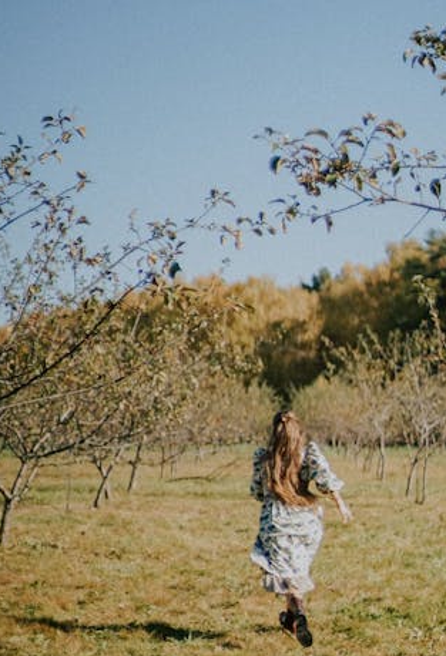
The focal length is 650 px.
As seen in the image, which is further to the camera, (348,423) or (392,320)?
(392,320)

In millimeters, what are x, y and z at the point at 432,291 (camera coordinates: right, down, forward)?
(2381, -412, 7328)

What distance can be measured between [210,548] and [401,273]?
2141 inches

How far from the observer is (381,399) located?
24.1m

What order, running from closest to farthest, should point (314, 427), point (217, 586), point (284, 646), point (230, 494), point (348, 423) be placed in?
point (284, 646) → point (217, 586) → point (230, 494) → point (348, 423) → point (314, 427)

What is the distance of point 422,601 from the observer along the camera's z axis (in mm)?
7946

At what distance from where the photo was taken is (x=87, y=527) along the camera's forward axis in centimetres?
1321

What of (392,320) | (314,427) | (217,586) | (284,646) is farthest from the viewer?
(392,320)

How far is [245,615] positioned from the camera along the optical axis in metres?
7.58

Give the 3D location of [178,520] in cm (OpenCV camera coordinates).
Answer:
(-100, 440, 1453)

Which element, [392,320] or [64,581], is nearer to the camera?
[64,581]

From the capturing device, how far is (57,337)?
6738 mm

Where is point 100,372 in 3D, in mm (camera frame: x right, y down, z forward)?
(-2017, 742, 10676)

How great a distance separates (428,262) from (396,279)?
22.9 feet

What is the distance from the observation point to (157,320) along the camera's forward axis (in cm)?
1200

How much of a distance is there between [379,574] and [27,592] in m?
5.02

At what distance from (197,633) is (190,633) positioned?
0.08 metres

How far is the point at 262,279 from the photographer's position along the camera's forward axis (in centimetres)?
7575

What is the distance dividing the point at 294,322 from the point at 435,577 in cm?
5841

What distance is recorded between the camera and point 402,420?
24.2 m

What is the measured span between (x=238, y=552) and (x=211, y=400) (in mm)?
14334

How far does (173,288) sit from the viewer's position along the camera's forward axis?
12.6ft
